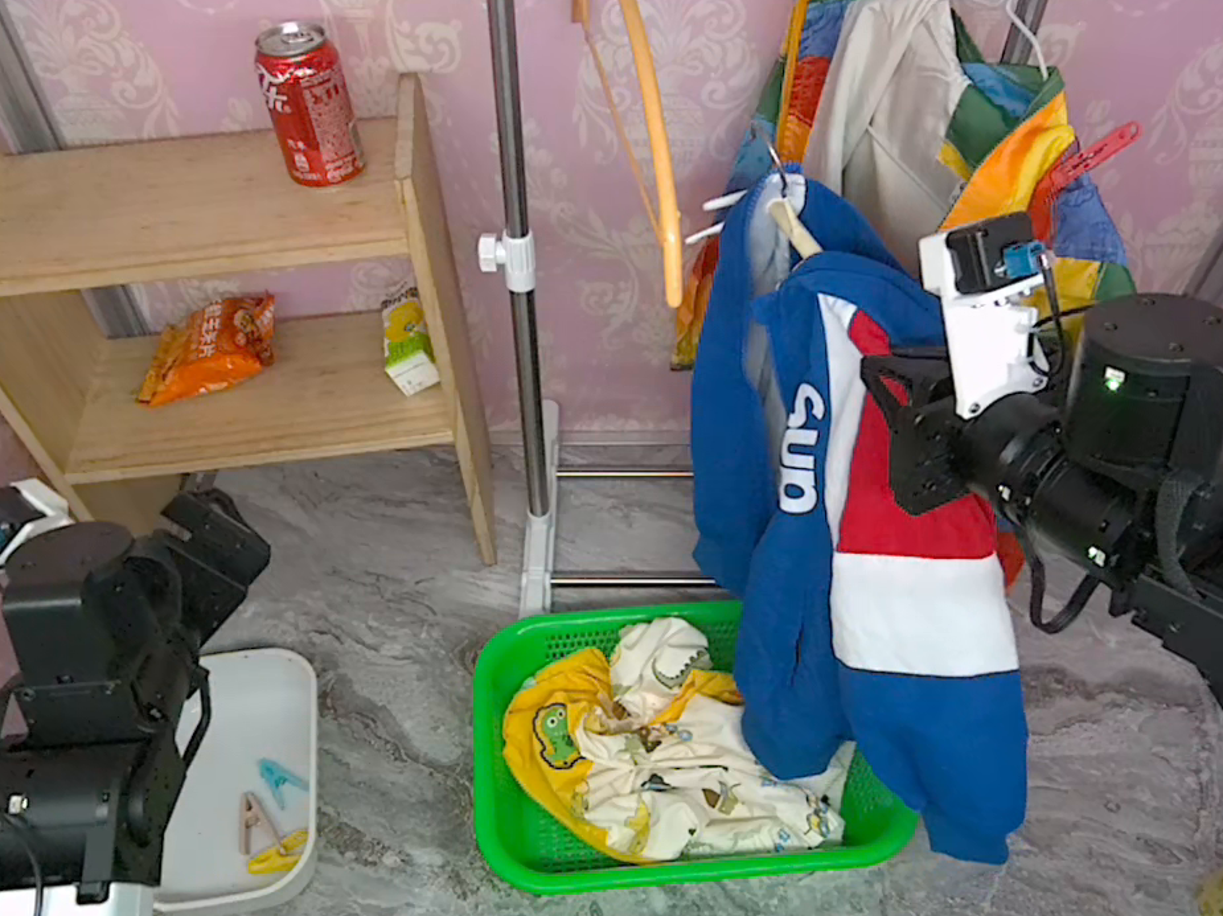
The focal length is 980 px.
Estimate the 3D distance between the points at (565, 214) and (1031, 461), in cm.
67.7
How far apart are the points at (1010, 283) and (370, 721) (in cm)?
74.1
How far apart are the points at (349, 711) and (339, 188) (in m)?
0.50
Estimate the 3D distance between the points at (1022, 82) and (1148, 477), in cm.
41.2
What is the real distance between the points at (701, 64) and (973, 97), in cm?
28.6
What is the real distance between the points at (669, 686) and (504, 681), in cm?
16.3
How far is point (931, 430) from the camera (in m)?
0.50
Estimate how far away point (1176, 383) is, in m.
0.38
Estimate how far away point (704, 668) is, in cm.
88.4
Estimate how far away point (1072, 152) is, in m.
0.66
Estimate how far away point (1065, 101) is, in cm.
66.5
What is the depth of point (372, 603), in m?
1.08
